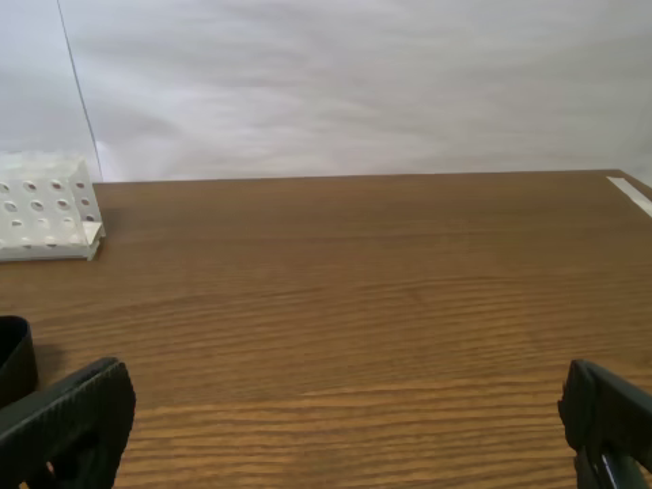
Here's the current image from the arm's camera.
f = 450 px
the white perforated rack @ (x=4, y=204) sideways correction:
left by 32.8 centimeters
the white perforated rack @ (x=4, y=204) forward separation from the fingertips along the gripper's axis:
26.5 centimeters
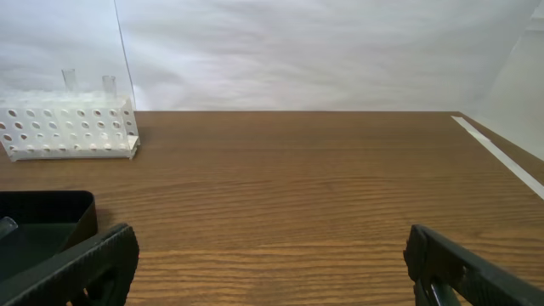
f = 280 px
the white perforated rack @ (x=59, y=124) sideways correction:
left by 33.2 centimeters
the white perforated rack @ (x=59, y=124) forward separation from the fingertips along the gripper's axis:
27.6 centimeters
